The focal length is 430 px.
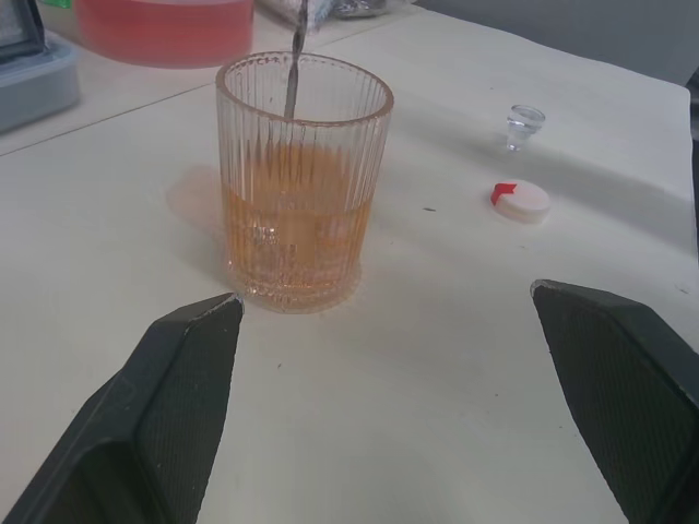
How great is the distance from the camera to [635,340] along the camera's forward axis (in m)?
0.068

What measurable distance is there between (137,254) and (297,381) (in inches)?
4.32

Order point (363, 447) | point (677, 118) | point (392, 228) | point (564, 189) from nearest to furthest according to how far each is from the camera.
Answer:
point (363, 447)
point (392, 228)
point (564, 189)
point (677, 118)

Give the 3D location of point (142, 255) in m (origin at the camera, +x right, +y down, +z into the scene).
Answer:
(-0.106, -0.002, 0.218)

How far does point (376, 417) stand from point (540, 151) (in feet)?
0.969

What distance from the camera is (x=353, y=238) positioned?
0.195 m

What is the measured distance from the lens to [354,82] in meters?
0.191

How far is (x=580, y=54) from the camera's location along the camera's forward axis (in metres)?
0.630

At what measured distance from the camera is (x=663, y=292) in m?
0.254

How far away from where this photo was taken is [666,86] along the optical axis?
0.565m

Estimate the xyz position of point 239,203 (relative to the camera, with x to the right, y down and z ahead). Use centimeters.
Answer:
(-4.6, -2.3, 17.8)

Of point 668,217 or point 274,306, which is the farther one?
point 668,217

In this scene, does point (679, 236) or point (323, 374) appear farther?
point (679, 236)

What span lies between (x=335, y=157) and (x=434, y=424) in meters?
0.111

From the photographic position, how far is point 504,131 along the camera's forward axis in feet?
1.268

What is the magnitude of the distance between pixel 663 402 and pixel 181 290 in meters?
0.191

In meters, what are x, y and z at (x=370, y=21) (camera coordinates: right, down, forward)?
(0.029, -0.334, 0.595)

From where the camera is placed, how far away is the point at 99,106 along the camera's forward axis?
32.5 cm

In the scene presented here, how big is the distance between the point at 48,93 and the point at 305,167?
230mm

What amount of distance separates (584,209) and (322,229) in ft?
0.741

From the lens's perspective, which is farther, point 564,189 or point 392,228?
point 564,189

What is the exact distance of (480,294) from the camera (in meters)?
0.231

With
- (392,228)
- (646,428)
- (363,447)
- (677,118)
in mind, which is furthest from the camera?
(677,118)
